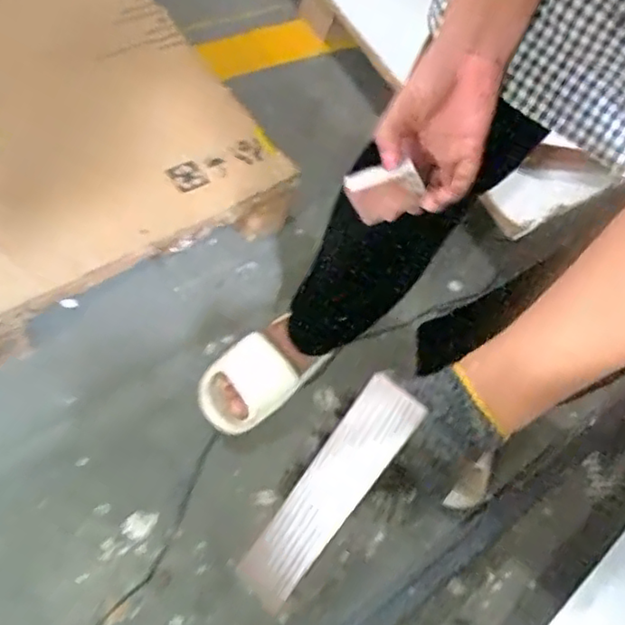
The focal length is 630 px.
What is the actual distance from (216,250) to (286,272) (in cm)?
12.5

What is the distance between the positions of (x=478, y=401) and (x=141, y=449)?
0.591 metres

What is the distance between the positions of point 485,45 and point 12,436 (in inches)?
30.57

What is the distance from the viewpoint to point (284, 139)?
50.15 inches

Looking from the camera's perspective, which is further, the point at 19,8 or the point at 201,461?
the point at 19,8

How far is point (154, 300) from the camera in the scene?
3.329 ft

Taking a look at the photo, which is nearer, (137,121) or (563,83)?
(563,83)

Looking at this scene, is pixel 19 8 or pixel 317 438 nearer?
pixel 317 438

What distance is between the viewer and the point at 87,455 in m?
0.888

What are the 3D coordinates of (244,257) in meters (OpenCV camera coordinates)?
(-0.117, -0.095, 1.081)

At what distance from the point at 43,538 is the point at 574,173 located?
96.9 centimetres

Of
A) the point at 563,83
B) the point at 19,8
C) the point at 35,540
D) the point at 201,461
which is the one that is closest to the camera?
the point at 563,83

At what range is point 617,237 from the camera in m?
0.403

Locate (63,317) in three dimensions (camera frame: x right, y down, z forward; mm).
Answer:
(-383, 8, 960)

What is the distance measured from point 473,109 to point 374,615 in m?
0.660

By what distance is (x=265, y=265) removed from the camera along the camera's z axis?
1.085m

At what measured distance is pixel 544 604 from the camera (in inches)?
36.71

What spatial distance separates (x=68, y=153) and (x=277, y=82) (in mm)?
439

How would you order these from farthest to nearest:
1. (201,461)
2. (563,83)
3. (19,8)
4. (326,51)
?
(326,51) → (19,8) → (201,461) → (563,83)

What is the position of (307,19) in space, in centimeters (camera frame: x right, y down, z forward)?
(-1.0, -62.7, 133.9)

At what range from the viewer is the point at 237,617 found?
2.721ft

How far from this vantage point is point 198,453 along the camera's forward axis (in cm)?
91.7

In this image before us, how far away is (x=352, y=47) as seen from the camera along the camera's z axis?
1385mm
